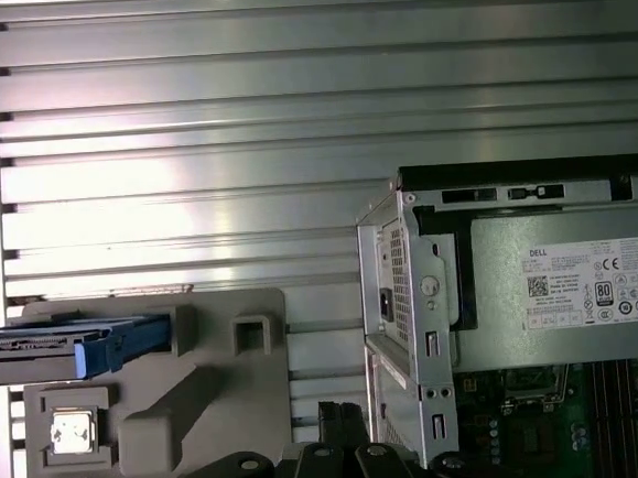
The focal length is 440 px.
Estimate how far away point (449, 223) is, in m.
0.207
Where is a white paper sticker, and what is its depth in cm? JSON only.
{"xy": [607, 281], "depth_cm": 22.0}
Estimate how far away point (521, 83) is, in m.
0.388
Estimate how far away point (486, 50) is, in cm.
38.8
